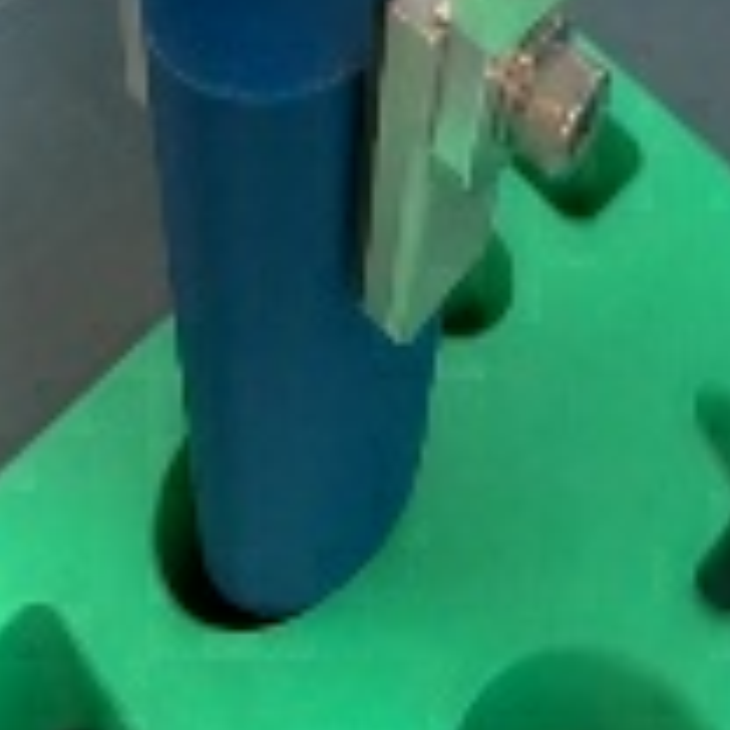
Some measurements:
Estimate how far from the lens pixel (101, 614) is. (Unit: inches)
7.7 inches
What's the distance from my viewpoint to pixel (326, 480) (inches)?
6.9 inches
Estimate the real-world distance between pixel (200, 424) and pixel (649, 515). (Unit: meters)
0.092 meters
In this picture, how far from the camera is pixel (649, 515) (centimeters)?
21.7 centimeters
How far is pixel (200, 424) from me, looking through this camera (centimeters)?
17.4 centimeters
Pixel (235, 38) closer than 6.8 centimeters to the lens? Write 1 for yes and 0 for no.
0
